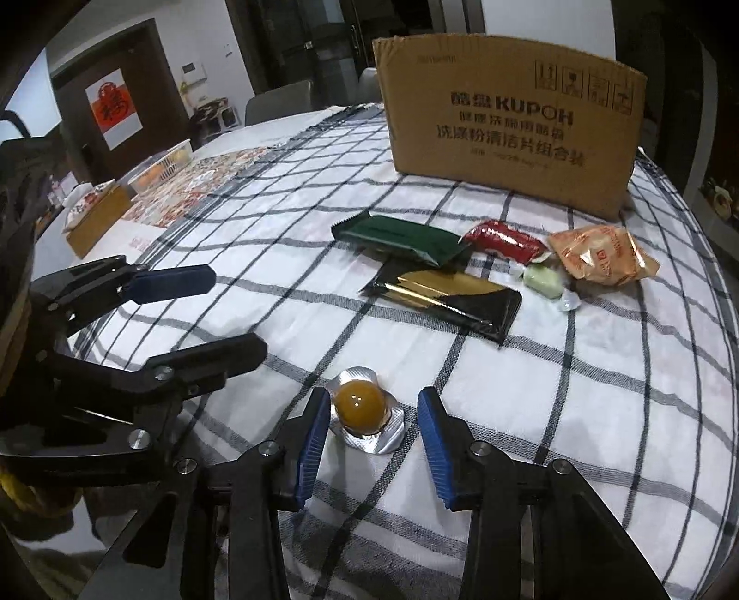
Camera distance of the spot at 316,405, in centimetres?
10.4 centimetres

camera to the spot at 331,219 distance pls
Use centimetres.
24.0 centimetres

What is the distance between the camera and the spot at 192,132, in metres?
1.564 metres

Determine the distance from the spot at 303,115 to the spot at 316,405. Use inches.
33.8 inches

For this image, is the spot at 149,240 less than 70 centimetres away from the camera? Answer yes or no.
yes

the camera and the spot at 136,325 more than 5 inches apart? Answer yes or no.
yes

